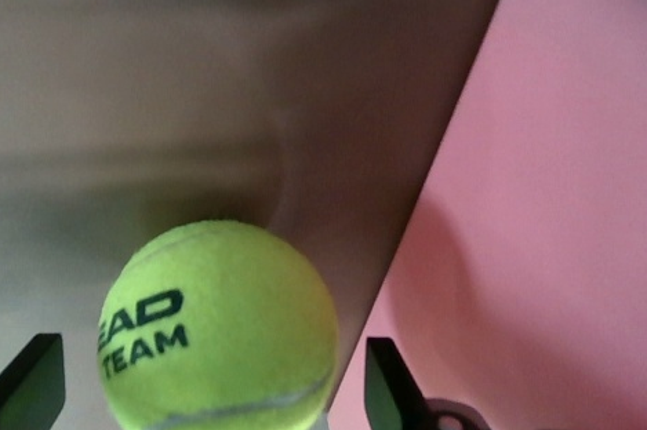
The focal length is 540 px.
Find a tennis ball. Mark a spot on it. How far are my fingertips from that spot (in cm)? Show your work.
Where the fingertips would meet: pixel (219, 350), depth ≈ 16.4 cm
Tennis ball: pixel (218, 323), depth ≈ 12.0 cm
Ahead = object depth − fingertip depth = 12.0 − 16.4 = -4.4 cm
Right of the fingertips ≈ 0.3 cm
Down from the fingertips ≈ -2.2 cm
Straight-line distance = √(ahead² + right² + down²) = √((-4.4)² + 0.3² + (-2.2)²) = 4.9 cm
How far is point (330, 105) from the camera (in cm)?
13.2
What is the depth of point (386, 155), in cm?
15.0
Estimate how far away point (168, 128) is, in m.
0.125
